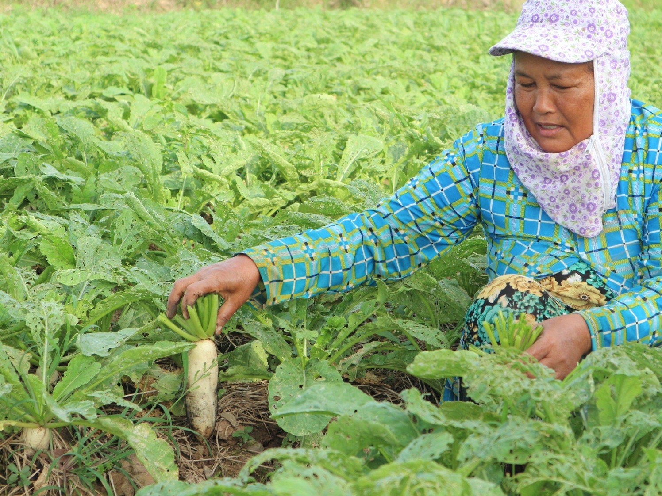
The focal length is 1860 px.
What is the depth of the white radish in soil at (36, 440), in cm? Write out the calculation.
Edge pixels: (21, 436), (51, 436)
True size ≈ 5.1 cm
Apparent size = 51 - 21 = 30 px
Depth = focal length × true size / apparent size = 1860 × 5.1 / 30 = 316.2 cm
